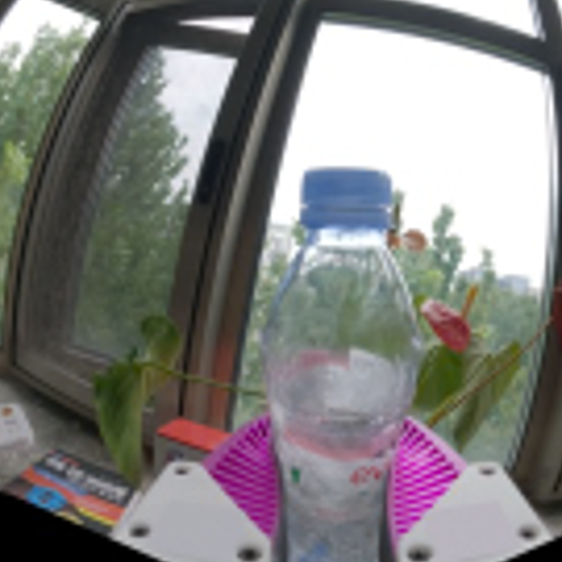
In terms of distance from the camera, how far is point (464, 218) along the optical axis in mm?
670

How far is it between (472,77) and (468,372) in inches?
27.96

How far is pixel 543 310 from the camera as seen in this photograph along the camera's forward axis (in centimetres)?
63.0

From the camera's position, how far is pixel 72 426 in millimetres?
665

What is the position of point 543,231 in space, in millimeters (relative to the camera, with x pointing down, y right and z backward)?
(-107, 566, -639)

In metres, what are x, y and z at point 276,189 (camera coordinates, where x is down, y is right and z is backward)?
(-0.188, -0.012, -0.736)

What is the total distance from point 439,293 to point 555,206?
34.8 cm

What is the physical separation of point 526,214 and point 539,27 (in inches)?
24.27

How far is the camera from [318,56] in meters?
0.750

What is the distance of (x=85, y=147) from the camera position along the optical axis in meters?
0.808

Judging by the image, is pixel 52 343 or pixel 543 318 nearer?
pixel 543 318

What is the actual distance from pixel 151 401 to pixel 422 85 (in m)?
0.902

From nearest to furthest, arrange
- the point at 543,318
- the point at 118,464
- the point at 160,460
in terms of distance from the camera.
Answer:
1. the point at 118,464
2. the point at 160,460
3. the point at 543,318

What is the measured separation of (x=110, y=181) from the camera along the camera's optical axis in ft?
2.576

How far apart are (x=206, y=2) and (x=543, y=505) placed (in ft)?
4.897

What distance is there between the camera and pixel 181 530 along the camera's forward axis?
0.230 feet

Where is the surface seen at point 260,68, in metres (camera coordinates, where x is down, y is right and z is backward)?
(-0.425, -0.056, -0.647)

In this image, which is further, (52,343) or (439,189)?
(52,343)

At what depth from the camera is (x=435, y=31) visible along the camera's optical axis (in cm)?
68.7

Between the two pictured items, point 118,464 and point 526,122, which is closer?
point 118,464

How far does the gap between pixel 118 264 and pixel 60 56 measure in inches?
29.41

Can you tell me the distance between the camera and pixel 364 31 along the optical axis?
0.737m

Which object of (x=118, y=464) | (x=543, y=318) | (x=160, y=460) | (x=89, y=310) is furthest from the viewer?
(x=89, y=310)
